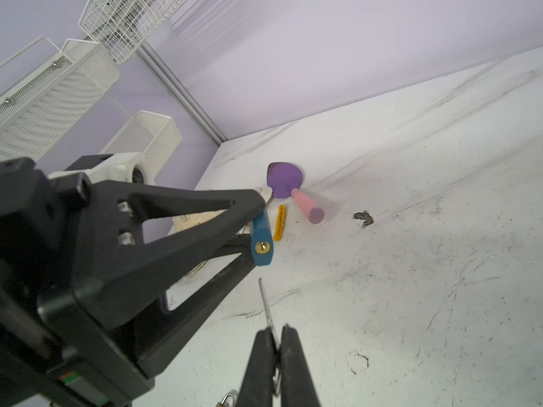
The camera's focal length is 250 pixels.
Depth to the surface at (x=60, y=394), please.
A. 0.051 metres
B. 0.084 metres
B
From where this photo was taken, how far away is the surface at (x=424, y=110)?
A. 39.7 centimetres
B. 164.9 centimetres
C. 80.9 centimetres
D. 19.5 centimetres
A
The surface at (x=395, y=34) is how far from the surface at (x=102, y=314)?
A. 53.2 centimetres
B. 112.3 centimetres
A
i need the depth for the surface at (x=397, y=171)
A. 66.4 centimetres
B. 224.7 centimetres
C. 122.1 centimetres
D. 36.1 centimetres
D
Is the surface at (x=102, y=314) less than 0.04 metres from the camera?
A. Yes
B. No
B
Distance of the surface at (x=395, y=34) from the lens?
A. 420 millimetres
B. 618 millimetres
A
